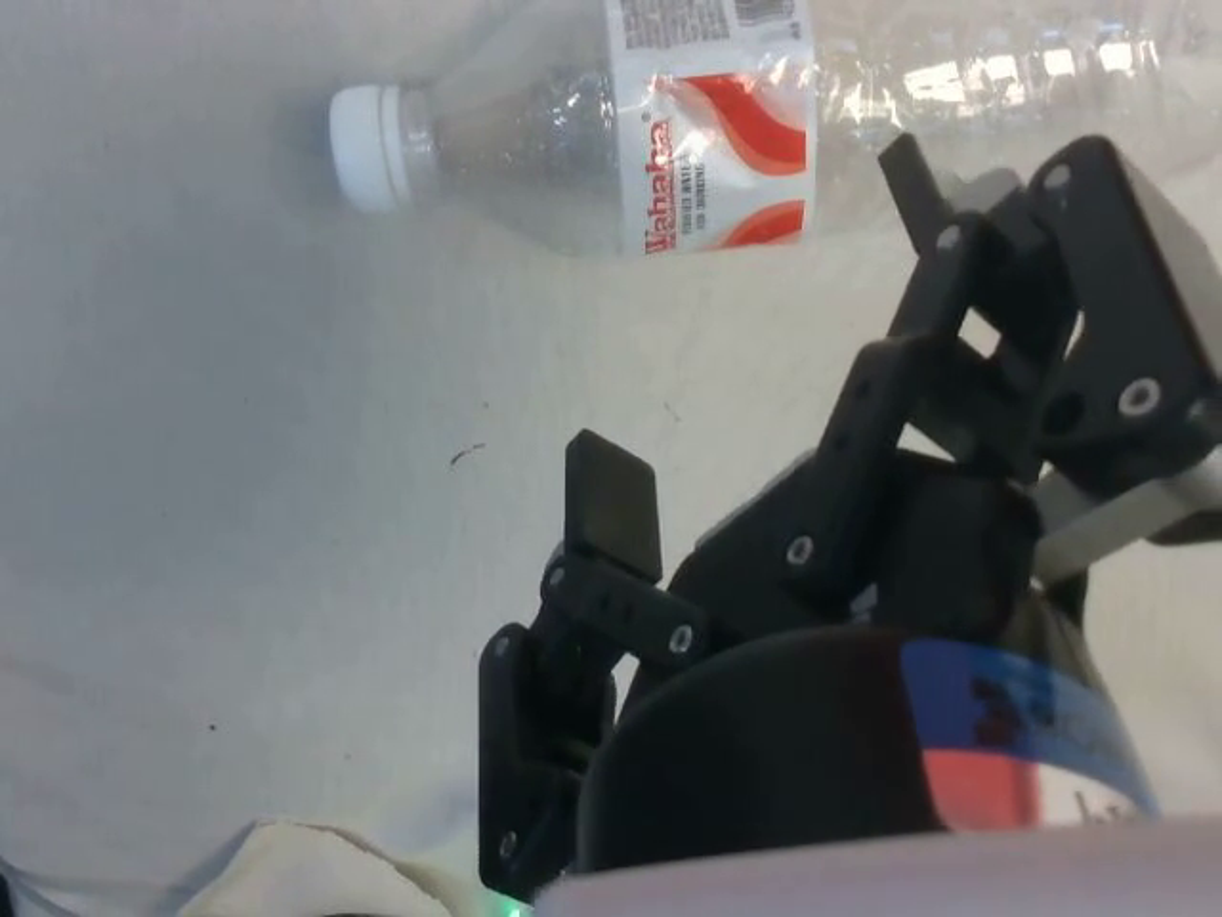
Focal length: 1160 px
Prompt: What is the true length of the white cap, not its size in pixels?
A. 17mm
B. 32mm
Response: B. 32mm

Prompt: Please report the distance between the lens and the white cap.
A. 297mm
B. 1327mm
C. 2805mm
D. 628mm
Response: A. 297mm

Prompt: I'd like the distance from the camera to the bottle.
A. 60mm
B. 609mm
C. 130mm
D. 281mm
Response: D. 281mm

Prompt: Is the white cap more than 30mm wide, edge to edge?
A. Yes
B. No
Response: B. No

